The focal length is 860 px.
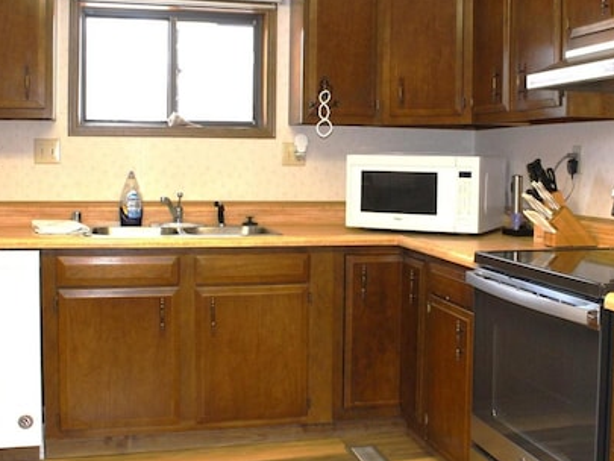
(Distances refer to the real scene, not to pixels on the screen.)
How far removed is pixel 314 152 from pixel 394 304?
0.96 m

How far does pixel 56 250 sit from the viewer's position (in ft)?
10.8

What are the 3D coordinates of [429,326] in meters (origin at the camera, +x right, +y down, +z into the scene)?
(0.47, 0.37, 3.26)

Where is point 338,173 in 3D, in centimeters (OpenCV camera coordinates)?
(16, -28, 420)

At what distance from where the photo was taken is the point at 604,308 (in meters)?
2.00

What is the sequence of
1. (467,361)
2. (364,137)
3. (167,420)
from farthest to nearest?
(364,137) > (167,420) > (467,361)

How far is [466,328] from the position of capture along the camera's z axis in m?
2.93

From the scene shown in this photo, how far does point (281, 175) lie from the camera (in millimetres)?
4125

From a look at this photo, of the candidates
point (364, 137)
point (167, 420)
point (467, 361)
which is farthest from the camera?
point (364, 137)

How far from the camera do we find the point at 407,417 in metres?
3.57

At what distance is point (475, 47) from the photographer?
11.9ft

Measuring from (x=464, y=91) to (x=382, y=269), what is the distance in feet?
2.77

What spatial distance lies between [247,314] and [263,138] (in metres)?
0.98

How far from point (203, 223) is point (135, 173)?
38 cm

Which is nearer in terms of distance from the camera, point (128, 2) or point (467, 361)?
point (467, 361)

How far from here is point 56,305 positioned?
10.9 ft

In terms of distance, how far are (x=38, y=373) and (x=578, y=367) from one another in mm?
2057

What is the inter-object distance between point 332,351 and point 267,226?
0.77m

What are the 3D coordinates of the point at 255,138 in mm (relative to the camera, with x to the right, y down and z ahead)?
(-242, -433, 4077)

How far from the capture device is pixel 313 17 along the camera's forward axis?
3.76 m

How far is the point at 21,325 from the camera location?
3264 millimetres

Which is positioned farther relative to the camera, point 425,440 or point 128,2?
point 128,2
